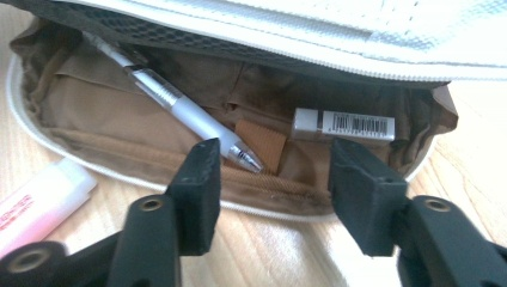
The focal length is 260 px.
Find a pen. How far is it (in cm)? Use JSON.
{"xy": [175, 102], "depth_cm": 13.3}
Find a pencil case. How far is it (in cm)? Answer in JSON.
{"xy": [83, 110], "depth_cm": 14.5}
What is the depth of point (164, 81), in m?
0.14
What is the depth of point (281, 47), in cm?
7.6
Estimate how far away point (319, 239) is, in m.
0.12
